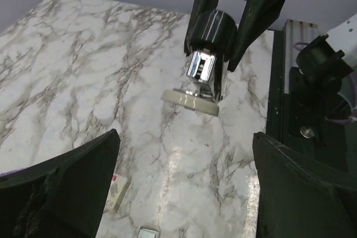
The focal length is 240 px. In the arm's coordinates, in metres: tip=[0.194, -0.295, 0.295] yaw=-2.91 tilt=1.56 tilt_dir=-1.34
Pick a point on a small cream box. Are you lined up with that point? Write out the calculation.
Small cream box: at (118, 186)
Spot straight below the gripper: (185, 233)
Gap right in the image ≈ -0.111 m
Gap up in the image ≈ 0.065 m
Image right, in the arm's axes = (cos(yaw), sin(yaw)) = (cos(-2.91), sin(-2.91)) = (-0.973, -0.230)
Image up, in the arm's axes = (-sin(yaw), cos(yaw)) = (0.230, -0.973)
Move = gap right * image right + gap up * image up = -0.111 * (-0.973, -0.230) + 0.065 * (0.230, -0.973) = (0.123, -0.038) m
Goal = tip + move = (0.194, -0.295) + (0.123, -0.038) = (0.317, -0.333) m
Distance to move = sqrt(0.123^2 + (-0.038)^2) = 0.129 m
Lined up (within 0.02 m)? 0.129 >= 0.02, so no
